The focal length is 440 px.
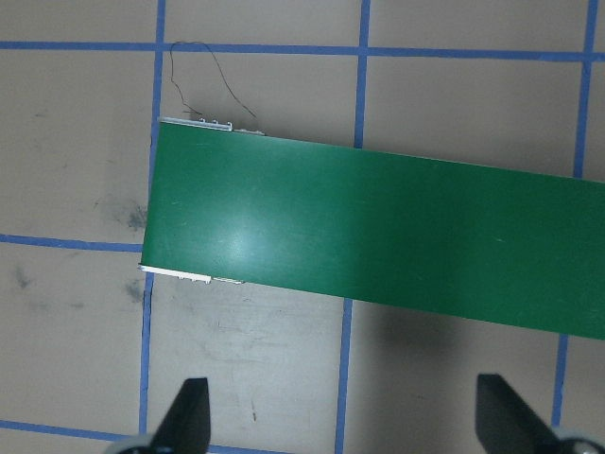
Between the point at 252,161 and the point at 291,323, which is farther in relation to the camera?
the point at 291,323

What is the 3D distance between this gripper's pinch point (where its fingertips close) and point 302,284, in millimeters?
280

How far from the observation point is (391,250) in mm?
436

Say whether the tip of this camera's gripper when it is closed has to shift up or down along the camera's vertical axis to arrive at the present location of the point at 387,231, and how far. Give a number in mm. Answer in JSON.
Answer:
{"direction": "up", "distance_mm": 53}

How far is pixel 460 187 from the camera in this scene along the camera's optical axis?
17.01 inches

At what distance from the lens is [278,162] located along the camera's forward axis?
0.443 metres

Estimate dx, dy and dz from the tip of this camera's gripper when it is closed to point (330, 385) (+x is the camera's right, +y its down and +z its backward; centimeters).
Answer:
(1.6, 12.9, -35.5)

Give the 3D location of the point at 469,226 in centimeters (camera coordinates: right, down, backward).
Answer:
(16.0, 0.0, -43.1)

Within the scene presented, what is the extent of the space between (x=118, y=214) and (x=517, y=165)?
0.469 m

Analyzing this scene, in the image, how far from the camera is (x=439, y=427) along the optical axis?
50.5 cm

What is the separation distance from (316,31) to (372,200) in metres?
0.217

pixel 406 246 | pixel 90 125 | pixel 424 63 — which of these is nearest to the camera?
pixel 406 246

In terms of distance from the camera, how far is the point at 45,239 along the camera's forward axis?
1.779 ft

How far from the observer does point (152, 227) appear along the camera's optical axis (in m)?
0.451

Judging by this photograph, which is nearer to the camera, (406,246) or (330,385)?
(406,246)

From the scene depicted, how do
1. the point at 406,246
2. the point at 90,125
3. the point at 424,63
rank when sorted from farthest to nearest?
the point at 90,125, the point at 424,63, the point at 406,246

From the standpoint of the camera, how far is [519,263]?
42.7cm

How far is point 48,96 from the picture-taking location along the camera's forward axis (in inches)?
21.09

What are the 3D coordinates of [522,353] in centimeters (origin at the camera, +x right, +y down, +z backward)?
(24.4, 14.4, -49.3)

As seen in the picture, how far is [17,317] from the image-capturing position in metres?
0.549

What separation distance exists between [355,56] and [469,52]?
126mm

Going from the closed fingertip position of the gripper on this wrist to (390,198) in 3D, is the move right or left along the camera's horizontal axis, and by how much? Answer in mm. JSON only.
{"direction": "right", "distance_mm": 72}

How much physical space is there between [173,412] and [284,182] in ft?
1.102

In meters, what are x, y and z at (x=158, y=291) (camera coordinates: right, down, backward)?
(-0.180, 0.080, -0.531)

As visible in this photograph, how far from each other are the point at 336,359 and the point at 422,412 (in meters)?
0.116

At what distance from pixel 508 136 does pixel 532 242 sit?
0.432ft

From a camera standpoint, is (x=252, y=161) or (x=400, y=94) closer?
(x=252, y=161)
